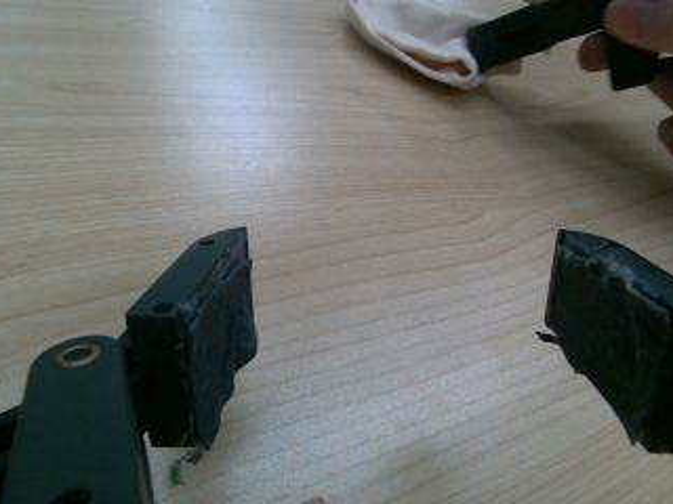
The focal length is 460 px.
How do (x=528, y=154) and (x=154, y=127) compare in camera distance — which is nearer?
(x=154, y=127)

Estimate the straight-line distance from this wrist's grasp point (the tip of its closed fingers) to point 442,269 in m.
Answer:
0.050

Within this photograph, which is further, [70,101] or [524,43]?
[524,43]

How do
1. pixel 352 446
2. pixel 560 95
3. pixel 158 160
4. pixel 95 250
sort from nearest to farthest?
pixel 352 446 < pixel 95 250 < pixel 158 160 < pixel 560 95

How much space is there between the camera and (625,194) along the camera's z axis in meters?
0.220

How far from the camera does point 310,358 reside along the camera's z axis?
0.406ft

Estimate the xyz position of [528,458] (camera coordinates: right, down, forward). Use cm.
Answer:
(5.1, 5.4, 11.7)

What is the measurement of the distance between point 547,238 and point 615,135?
13.1 centimetres

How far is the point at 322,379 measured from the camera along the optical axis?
0.120m

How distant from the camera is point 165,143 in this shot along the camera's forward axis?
169 millimetres

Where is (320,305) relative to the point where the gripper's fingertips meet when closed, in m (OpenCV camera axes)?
(-0.019, 0.010, 0.024)

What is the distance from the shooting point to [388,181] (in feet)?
0.603

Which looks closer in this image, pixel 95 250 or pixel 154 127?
pixel 95 250

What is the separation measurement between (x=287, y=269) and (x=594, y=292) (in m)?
0.087

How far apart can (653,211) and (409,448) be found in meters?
0.185

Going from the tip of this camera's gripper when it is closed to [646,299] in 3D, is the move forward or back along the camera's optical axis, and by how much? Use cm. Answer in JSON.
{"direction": "back", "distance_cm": 4.3}

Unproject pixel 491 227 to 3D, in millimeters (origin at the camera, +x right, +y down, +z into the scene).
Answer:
(61, -10, 178)

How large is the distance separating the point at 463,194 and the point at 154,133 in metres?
0.124

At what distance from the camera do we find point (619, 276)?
0.075 metres

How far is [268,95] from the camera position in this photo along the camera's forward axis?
0.207 m

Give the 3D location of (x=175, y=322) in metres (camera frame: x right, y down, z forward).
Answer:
(-0.022, 0.010, 0.064)

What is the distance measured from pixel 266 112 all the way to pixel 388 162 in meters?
0.057

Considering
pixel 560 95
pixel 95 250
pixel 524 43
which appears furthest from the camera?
pixel 560 95

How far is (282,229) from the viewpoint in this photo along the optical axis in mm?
153

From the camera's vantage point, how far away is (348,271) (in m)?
0.147

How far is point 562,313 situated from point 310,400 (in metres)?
0.063

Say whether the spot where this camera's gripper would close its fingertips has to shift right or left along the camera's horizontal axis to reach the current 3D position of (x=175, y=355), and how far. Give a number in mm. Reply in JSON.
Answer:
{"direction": "left", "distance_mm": 38}
